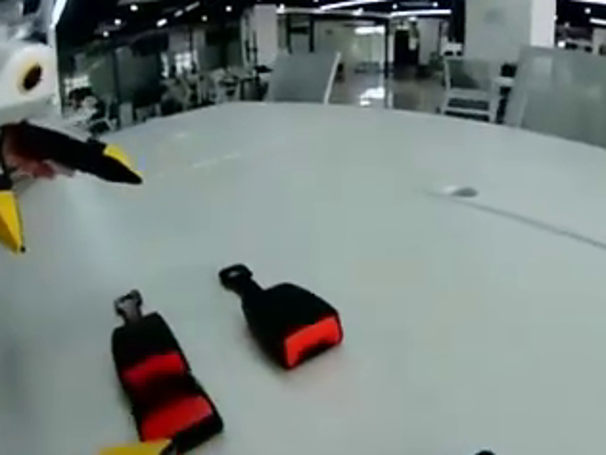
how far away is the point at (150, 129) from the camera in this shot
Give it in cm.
145.8 cm
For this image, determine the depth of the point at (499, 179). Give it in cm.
58.8 cm
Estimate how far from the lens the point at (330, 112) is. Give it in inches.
51.8 in
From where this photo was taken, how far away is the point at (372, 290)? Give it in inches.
13.3 in
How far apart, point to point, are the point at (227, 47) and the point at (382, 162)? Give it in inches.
269.7 in
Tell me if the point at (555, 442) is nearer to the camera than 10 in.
yes
